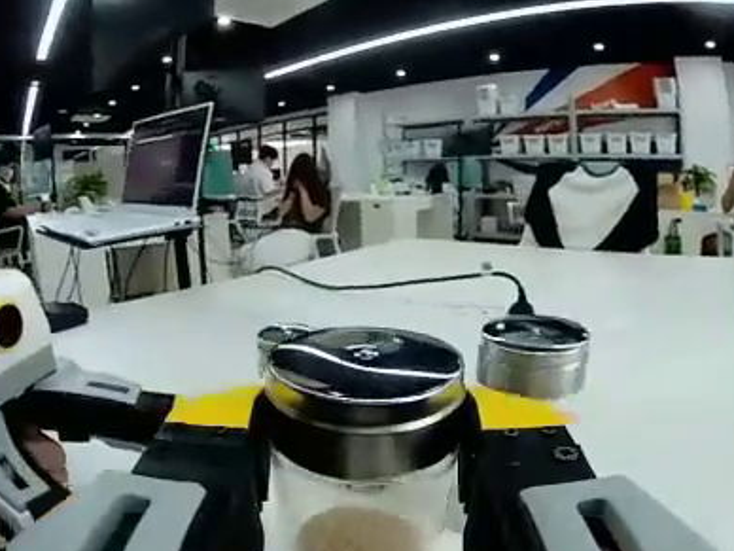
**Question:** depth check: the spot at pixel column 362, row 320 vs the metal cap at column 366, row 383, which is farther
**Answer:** the spot at pixel column 362, row 320

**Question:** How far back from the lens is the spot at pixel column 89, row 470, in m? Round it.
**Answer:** 0.21m

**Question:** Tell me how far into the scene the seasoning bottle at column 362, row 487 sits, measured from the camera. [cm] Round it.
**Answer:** 9cm

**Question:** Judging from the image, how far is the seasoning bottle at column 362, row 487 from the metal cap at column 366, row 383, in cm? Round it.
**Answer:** 3cm

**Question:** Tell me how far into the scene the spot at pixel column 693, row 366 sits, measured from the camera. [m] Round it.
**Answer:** 0.32m

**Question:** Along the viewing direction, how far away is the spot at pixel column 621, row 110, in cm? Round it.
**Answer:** 384cm

